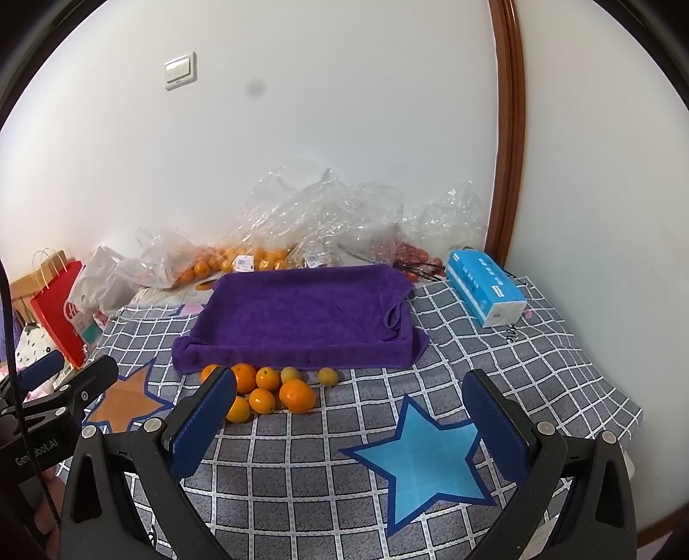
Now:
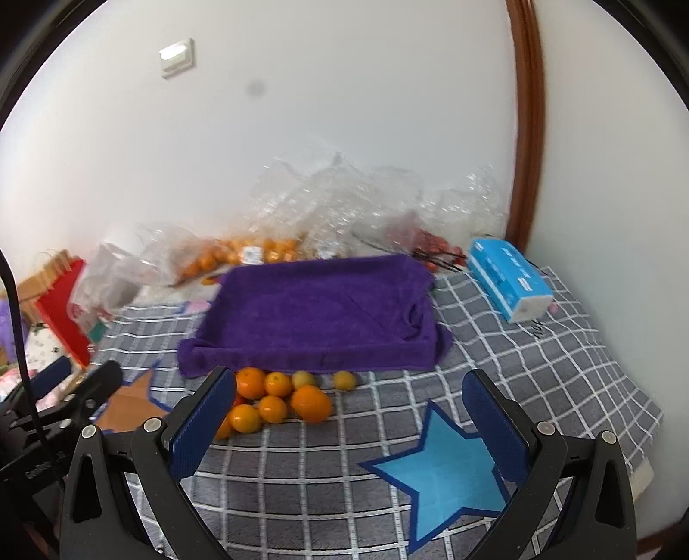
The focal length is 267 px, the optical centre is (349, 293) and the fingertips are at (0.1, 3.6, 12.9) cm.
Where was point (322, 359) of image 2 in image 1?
[308, 357]
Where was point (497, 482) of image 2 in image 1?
[471, 470]
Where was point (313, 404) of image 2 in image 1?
[299, 396]
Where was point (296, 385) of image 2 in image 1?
[284, 379]
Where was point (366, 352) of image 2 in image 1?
[348, 351]
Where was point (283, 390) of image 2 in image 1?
[272, 383]
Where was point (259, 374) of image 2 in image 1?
[250, 370]
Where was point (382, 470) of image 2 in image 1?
[361, 456]
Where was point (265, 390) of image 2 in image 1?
[256, 384]
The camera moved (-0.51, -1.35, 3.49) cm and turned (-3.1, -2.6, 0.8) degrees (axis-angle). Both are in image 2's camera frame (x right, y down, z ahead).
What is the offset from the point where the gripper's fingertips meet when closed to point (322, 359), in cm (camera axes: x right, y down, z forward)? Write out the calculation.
In image 1: (308, 357)
Lens distortion: small
Corrected for the turn = (308, 357) rotated by (3.1, 2.6, -0.8) degrees = (322, 342)
Disparity in y = 342 - 359 = -17 px
Pixels from centre = 342 - 293 = 49 px
Depth = (focal length · move down - pixels from centre · move ahead) / disparity = (267 · (-1.35) - 49 · 3.49) / (-17) = (-360.45 - 171.01) / (-17) = -531.46 / (-17) = 31.3 cm
Right of the camera ≈ -3.2 cm
Down from the camera ≈ 7.9 cm
From the fingertips = (right, down, depth) - fingertips = (-3.2, 7.9, 31.3) - (0.1, 3.6, 12.9) = (-3.3, 4.3, 18.4) cm
If I closed now, would that point be between the fingertips? no
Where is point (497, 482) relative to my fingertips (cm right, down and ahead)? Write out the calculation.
In image 1: (471, 470)
Lens distortion: too large to triangulate
Depth by eye ≈ 18.5 cm
Right of the camera ≈ 14.9 cm
Down from the camera ≈ 19.0 cm
From the fingertips = (right, down, depth) - fingertips = (14.9, 19.0, 18.5) - (0.1, 3.6, 12.9) = (14.8, 15.4, 5.6) cm
If I closed now, would that point be between the fingertips? no
